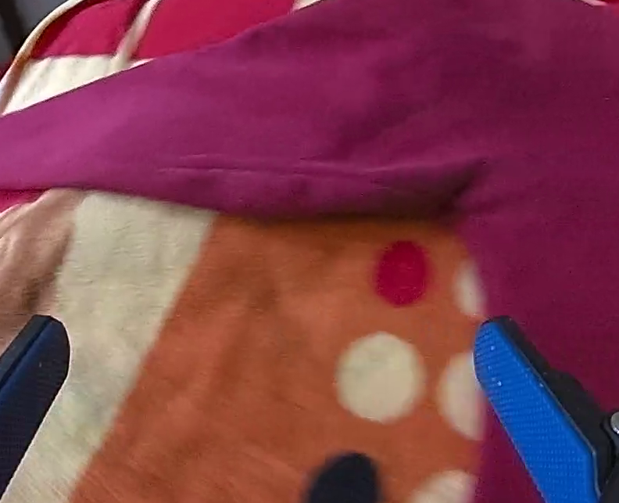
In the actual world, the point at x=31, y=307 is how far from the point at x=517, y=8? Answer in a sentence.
I get 31 centimeters.

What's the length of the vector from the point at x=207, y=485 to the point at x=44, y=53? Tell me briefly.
~37 centimeters

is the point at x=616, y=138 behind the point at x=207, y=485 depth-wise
yep

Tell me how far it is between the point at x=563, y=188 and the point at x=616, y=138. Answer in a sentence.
They're about 5 centimeters apart.

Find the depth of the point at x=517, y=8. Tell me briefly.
Approximately 24 centimeters.

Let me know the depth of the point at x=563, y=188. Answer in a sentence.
It's about 21 centimeters away.

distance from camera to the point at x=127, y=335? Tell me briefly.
19 centimeters or so.

